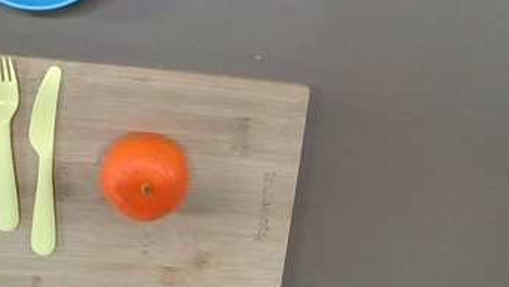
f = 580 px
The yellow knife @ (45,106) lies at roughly 50.6 cm from the camera.
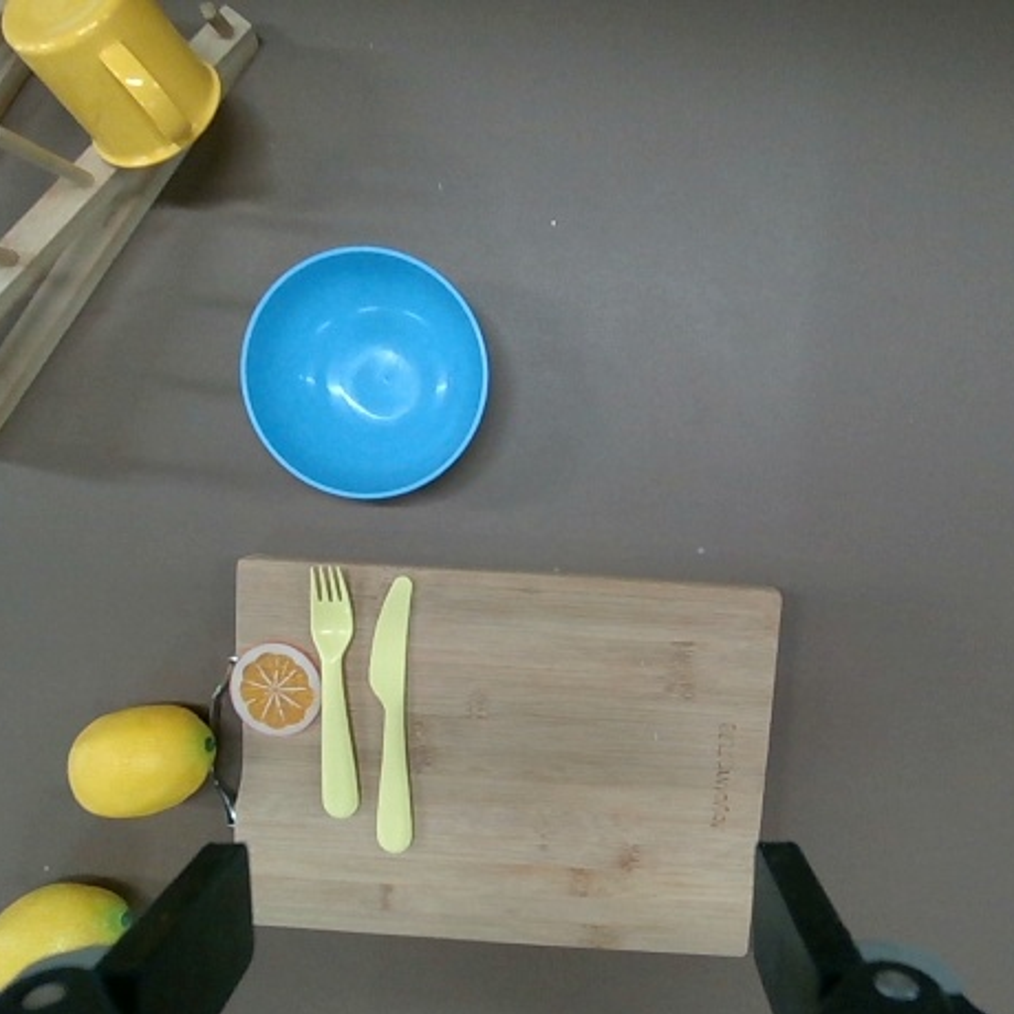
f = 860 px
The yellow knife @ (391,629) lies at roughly 51.9 cm from the camera.
